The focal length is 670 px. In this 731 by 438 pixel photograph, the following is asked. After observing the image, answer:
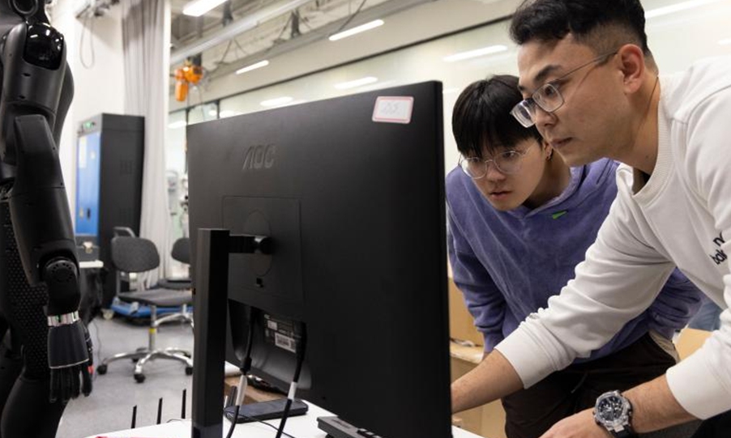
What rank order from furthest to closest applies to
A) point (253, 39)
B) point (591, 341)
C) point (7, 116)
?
point (253, 39) > point (7, 116) > point (591, 341)

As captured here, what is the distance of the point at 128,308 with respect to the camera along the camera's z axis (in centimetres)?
566

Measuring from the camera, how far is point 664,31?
467 centimetres

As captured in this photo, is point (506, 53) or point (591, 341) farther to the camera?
point (506, 53)

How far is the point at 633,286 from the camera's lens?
1195mm

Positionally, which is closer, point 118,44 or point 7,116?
point 7,116

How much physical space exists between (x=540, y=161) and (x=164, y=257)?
467 centimetres

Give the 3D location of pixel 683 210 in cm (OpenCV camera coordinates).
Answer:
(48, -1, 102)

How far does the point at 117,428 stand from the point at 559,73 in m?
2.68

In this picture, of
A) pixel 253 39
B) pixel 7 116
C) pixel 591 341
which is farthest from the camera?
pixel 253 39

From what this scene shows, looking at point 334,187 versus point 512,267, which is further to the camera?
point 512,267

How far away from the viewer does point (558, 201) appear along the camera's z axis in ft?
4.74

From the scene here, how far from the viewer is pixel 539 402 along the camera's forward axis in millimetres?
1486

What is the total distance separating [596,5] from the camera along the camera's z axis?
1.05 meters

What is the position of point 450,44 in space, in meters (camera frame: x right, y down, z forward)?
(0.81, -1.66, 6.43)

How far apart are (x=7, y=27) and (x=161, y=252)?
4.13 m

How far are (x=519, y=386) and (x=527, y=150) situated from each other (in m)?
0.49

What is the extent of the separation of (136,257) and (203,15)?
5.18 m

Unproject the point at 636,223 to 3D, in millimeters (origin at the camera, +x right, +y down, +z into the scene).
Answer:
(452, 7, 1124)

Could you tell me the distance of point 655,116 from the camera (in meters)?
1.04

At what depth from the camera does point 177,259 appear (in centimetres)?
505

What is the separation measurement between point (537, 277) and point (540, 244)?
81 mm

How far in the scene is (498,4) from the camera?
594cm
